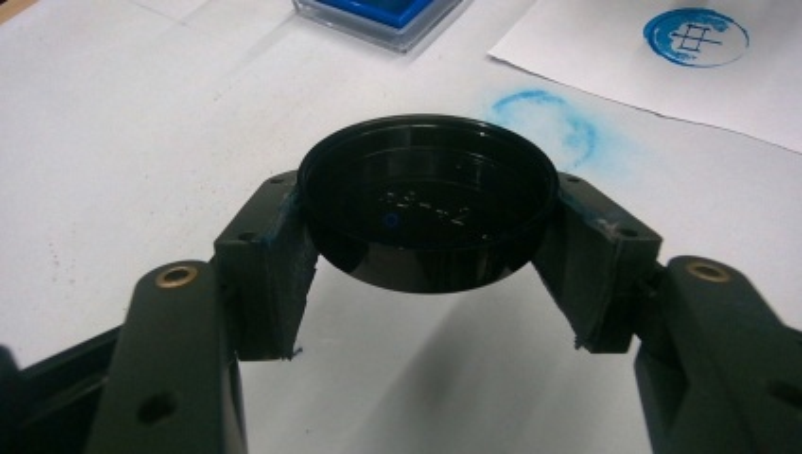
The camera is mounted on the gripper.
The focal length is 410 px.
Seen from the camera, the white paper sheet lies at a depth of 17.6 cm.
